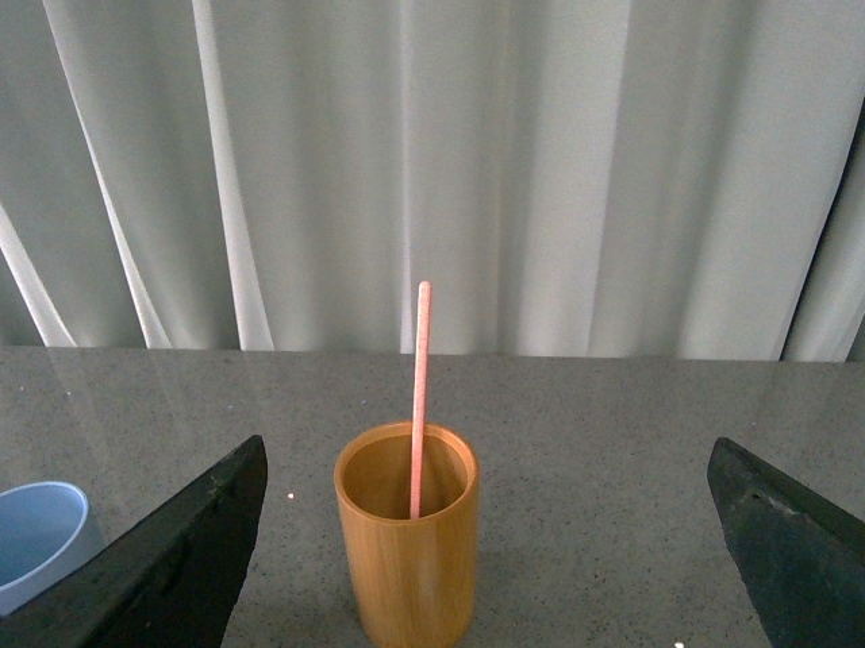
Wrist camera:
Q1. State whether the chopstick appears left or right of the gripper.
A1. Left, I think.

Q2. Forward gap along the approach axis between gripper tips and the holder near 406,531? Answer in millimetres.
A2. Approximately 114 mm.

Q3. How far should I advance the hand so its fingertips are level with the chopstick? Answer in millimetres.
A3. I'd say 193 mm.

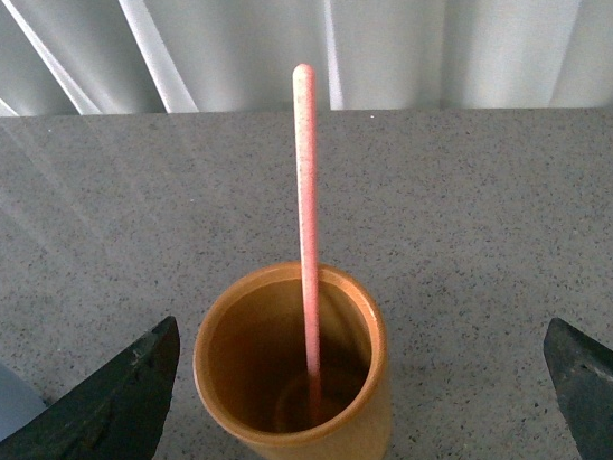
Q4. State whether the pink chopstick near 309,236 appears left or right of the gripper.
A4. Left, I think.

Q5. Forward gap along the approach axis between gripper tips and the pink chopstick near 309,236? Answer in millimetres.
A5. Approximately 88 mm.

